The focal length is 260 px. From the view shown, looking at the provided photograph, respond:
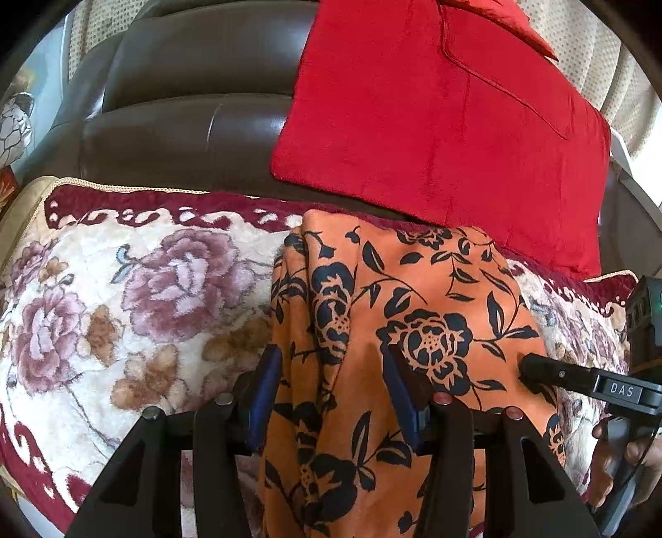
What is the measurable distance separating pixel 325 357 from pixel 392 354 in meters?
0.042

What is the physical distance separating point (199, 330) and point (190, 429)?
0.129 metres

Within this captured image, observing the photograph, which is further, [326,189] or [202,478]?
[326,189]

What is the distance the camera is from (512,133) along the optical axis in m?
0.325

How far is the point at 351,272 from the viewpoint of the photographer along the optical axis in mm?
166

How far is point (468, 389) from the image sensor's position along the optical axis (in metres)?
0.143

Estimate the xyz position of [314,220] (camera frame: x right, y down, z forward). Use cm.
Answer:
(-1.2, -4.6, 18.3)

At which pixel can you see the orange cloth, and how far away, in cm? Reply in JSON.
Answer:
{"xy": [385, 331], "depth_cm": 15.1}

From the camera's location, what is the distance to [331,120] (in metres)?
0.304

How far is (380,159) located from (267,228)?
0.197m

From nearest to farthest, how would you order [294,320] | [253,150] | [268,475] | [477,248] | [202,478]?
[202,478] → [268,475] → [294,320] → [477,248] → [253,150]

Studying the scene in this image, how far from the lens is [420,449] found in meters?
0.065

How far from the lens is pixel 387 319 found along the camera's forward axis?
0.520ft

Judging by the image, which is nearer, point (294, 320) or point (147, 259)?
point (294, 320)

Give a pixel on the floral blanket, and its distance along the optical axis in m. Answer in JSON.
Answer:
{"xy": [137, 298], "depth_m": 0.186}

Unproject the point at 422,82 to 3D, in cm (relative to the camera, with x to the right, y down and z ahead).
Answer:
(14.8, -32.5, 29.6)

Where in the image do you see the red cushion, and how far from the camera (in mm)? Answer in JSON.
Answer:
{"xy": [439, 112], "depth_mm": 316}

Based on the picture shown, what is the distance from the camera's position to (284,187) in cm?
33.3

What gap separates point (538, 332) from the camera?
0.554ft

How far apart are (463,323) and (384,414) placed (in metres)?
0.092
